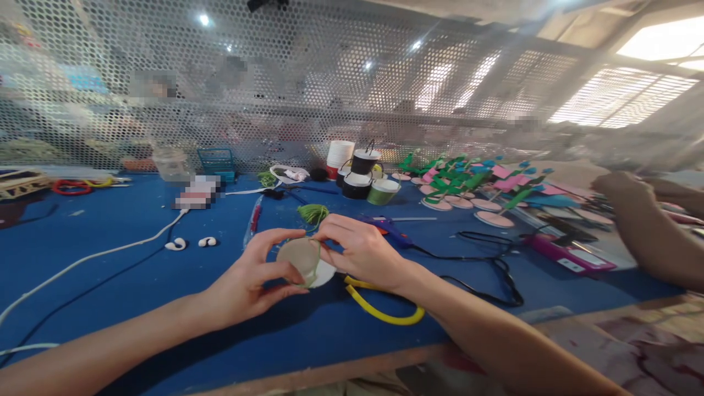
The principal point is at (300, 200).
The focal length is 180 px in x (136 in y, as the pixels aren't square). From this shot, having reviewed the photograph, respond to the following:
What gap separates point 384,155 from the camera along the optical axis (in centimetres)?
111.3

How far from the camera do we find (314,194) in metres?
0.515

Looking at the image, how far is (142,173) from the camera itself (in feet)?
1.783

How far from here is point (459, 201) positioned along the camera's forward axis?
1.736ft

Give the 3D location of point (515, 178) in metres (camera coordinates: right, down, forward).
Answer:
(0.571, -0.076, 0.471)

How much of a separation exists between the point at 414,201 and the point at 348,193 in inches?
8.51

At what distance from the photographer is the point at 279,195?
0.473m

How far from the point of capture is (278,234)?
0.641ft

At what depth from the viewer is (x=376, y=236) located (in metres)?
0.178

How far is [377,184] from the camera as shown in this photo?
1.504ft

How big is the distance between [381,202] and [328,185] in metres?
0.176

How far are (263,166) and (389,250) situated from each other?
0.550m

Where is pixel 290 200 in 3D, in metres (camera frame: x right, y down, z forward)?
(-0.025, 0.001, 0.473)

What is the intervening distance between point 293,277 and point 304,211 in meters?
0.219

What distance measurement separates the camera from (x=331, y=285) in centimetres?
25.8

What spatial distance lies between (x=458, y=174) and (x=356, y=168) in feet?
0.774

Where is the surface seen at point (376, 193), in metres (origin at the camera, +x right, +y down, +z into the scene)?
(0.196, -0.021, 0.458)
